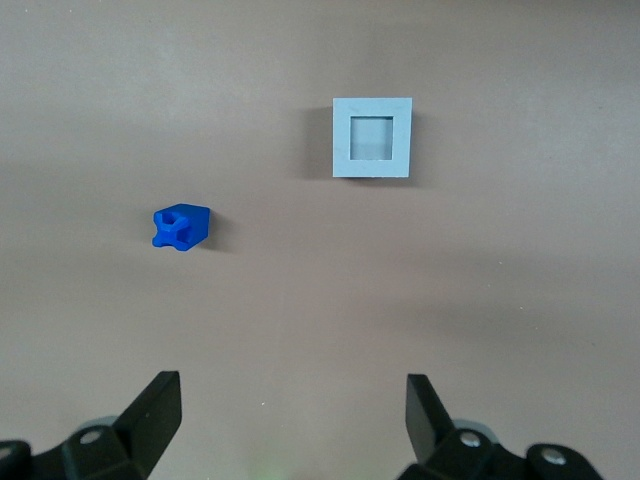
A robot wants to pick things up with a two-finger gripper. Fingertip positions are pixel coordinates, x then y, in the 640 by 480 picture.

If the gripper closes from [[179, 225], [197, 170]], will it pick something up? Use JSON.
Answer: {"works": false, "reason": "finger_hits_object"}

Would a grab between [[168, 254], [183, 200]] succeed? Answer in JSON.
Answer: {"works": true}

